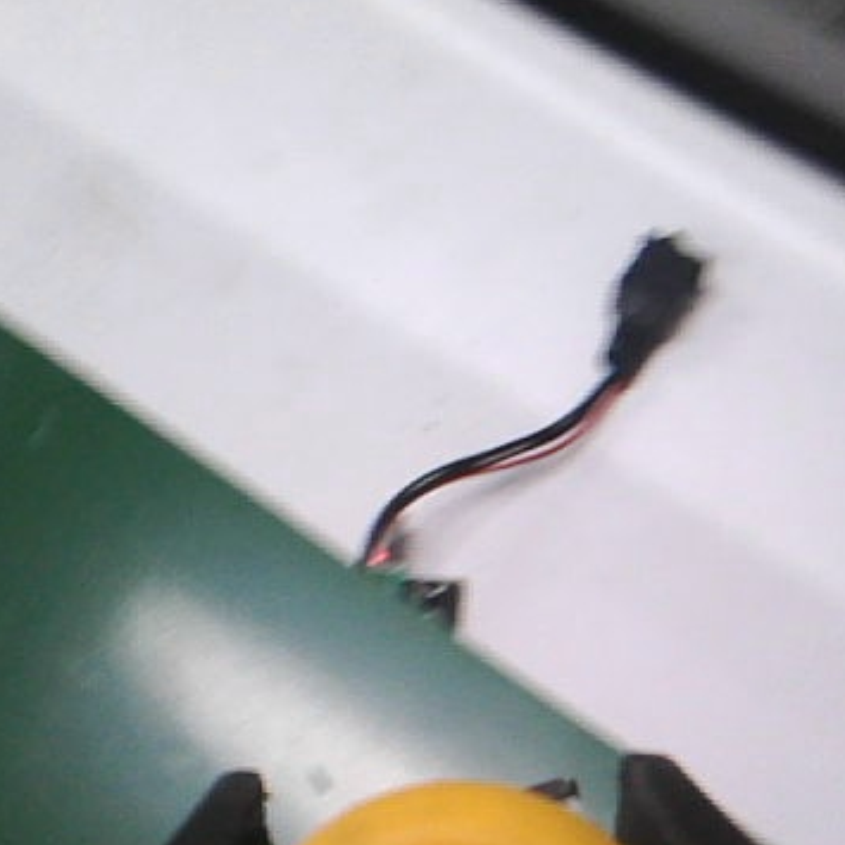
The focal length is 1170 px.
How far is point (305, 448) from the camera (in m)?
0.33
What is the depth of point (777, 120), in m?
0.34
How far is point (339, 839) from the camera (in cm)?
9.7
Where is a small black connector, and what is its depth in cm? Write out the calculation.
Location: (662, 279)
Endpoints: (610, 366), (684, 250)
Apparent size = √((684 - 610)² + (366 - 250)²) = 138 px
Actual size ≈ 3.7 cm
Depth = focal length · actual size / apparent size = 1170 · 3.7 / 138 = 31.4 cm
